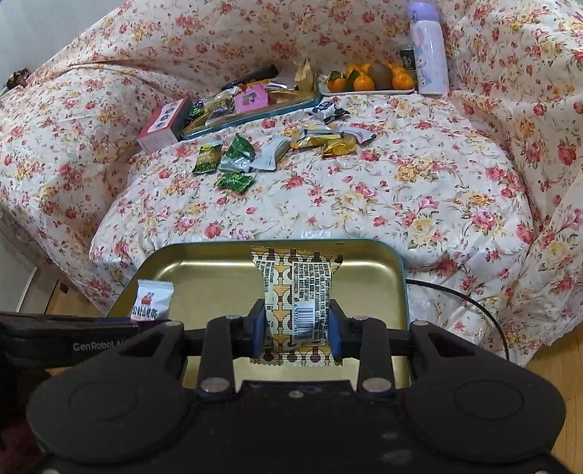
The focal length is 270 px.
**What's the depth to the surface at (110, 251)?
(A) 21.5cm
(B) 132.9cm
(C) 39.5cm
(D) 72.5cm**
C

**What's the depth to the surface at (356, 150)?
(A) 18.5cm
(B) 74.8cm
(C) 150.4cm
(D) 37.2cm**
D

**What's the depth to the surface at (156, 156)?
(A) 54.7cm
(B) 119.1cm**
A

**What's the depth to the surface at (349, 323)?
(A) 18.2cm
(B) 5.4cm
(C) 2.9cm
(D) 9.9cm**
D

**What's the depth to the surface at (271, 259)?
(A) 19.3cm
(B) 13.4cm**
B

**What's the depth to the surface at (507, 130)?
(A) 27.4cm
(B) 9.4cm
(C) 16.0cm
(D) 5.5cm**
A

